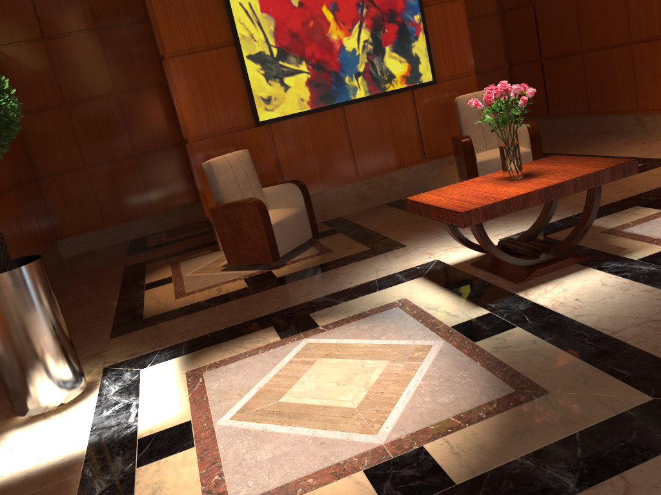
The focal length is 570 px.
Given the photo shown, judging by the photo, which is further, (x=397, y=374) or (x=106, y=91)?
(x=106, y=91)

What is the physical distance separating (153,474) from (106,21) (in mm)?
6334

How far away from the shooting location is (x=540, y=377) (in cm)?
232

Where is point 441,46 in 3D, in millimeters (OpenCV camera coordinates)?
(1193, -1909, 6127)

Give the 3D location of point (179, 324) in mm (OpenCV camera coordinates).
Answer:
(-1040, 687, 3928)

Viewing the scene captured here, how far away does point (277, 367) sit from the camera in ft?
9.68

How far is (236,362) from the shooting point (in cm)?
312

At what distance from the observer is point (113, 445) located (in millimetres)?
2555

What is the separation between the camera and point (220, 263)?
5300 mm

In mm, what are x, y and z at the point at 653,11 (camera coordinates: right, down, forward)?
(3505, -2311, 6205)

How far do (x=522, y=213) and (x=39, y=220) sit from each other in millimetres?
5311

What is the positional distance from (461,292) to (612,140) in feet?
14.9

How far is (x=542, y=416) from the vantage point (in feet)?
6.82

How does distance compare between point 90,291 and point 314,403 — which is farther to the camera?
point 90,291

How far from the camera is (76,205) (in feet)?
24.0

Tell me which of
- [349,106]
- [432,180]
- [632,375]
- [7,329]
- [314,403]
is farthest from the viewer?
[432,180]

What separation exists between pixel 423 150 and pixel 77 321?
12.6 ft

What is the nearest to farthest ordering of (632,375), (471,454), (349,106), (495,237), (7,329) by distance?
1. (471,454)
2. (632,375)
3. (7,329)
4. (495,237)
5. (349,106)

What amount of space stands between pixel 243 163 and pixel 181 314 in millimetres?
1625

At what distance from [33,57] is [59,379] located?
17.2 ft

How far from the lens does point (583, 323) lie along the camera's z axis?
267 cm

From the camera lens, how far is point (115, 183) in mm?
7423

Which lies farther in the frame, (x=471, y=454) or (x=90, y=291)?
(x=90, y=291)
